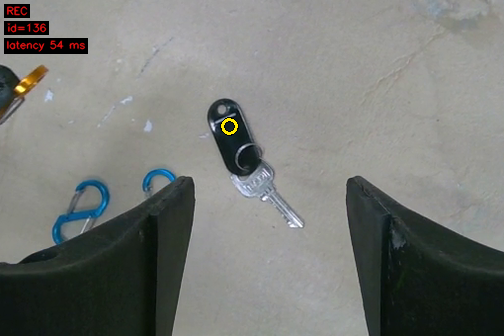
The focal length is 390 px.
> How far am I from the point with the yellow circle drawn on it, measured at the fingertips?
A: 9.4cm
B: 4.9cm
A
